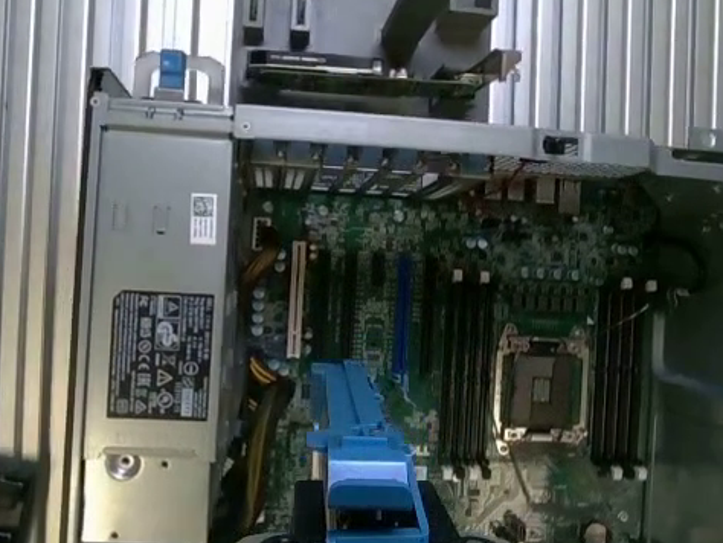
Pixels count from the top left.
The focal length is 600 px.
Prompt: How much distance separates the camera from the surface at (157,58), in centimetres? Digits only.
Response: 31

Prompt: Is it the surface at (104,70) or the surface at (57,43) that's farther from the camera?
Response: surface at (57,43)

Prompt: Guess how far the surface at (655,54) is from the lens. (Unit: centimetres) Digits only.
Response: 52

Prompt: The surface at (211,455): less than 10 centimetres from camera? Write 1 for yes and 0 for no.
Response: 0

Prompt: If I'm looking through this camera, how far away is the surface at (38,501), in centimetres? Digits only.
Response: 44

Prompt: Report the depth value at the surface at (189,99). (Unit: centimetres) Digits only.
Response: 32

Prompt: Work out how far the surface at (157,58) is from the surface at (189,99). (Unit: centimetres) Digits only.
Response: 3

